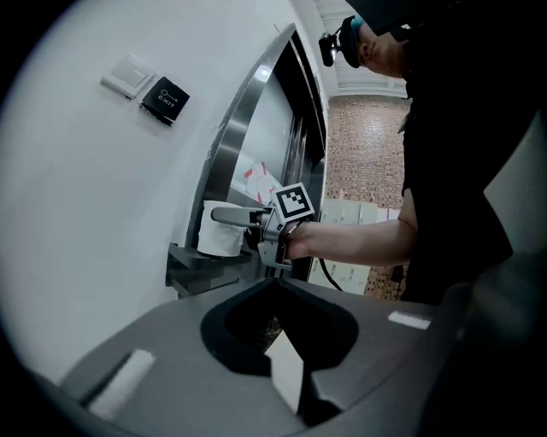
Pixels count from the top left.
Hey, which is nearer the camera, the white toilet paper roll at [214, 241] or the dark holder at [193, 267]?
The dark holder is closer.

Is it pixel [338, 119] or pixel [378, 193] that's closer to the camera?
Pixel [378, 193] is nearer the lens.

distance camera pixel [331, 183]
I'd estimate 251.1 cm.

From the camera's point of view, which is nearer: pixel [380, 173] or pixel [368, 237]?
Closer: pixel [368, 237]

